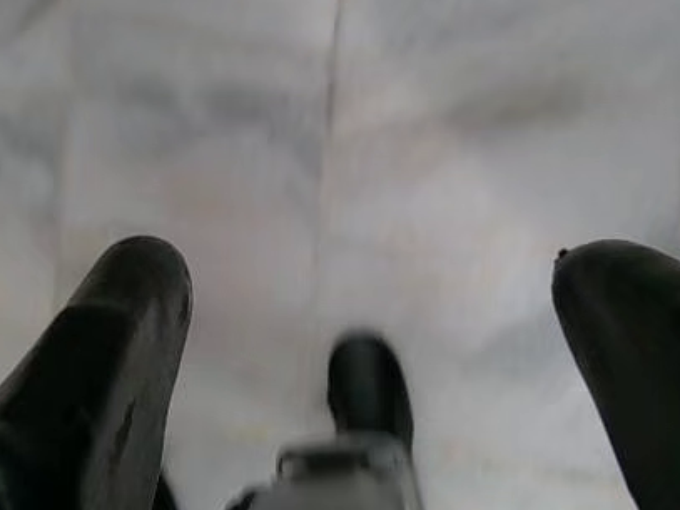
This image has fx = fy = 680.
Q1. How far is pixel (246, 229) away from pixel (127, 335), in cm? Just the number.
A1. 61.1

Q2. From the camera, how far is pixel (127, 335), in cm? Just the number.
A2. 7.2

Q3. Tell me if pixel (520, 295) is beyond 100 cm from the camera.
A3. No

